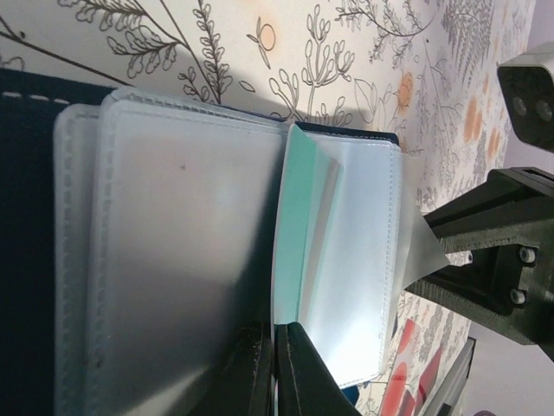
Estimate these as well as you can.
Operator: Depth of the spot at (74, 267) from the viewer in mm?
Robot: Around 72 mm.
Operator: how far is the spot at (522, 341) from the spot at (74, 267) in real life
Answer in mm.
Robot: Around 189 mm.
Operator: Quick one: depth of the spot at (425, 119) in mm?
Robot: Around 230 mm.
Operator: Which is further off, the spot at (492, 61) or the spot at (382, 288)?
Robot: The spot at (492, 61).
Operator: how far between the spot at (425, 119) and the spot at (30, 54)
Answer in mm.
Robot: Around 217 mm.
Operator: Which is at less depth: the spot at (522, 341) or the spot at (30, 54)?
Robot: The spot at (30, 54).
Operator: Depth of the spot at (315, 189) from the viewer in mm?
Robot: Around 111 mm.
Operator: Based on this photo, what's the distance between the spot at (492, 61) and the spot at (315, 189) in mm?
Robot: Around 351 mm.
